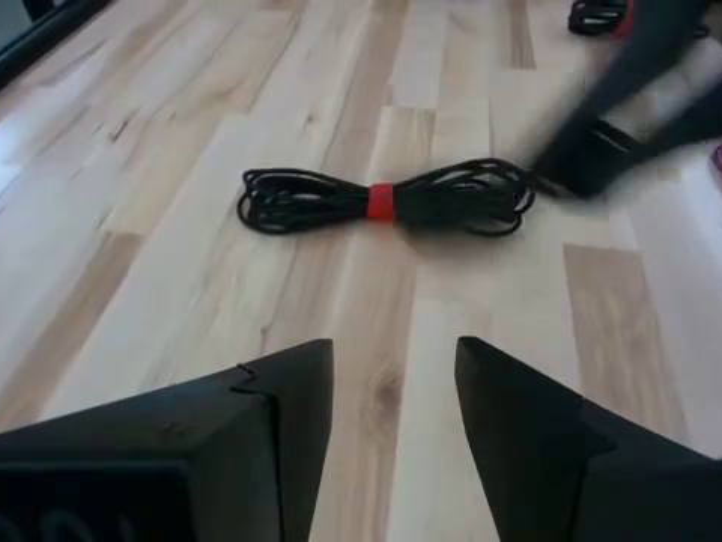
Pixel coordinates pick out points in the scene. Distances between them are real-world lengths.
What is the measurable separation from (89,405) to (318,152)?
235 millimetres

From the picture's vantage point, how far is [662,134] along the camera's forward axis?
0.14 metres

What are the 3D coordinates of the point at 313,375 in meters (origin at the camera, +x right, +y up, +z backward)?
(-0.009, -0.019, -0.087)

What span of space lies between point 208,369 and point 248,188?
0.13 meters

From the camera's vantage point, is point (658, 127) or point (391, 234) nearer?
point (658, 127)

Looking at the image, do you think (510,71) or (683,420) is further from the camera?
(510,71)

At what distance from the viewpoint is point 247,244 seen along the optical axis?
0.31 meters

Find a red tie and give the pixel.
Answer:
(381, 202)

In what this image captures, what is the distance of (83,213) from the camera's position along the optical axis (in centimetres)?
33.6

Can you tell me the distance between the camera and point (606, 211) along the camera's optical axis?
1.091ft

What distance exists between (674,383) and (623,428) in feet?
0.74

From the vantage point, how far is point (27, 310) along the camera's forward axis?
0.28 metres

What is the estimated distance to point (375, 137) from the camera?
1.283 ft

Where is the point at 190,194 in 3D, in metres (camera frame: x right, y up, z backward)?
(-0.123, 0.055, -0.347)

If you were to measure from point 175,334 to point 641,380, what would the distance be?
24.9 cm

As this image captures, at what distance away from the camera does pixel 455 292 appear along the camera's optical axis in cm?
28.8

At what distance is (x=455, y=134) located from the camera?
393mm

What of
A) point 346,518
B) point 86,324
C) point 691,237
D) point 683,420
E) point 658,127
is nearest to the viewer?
point 658,127
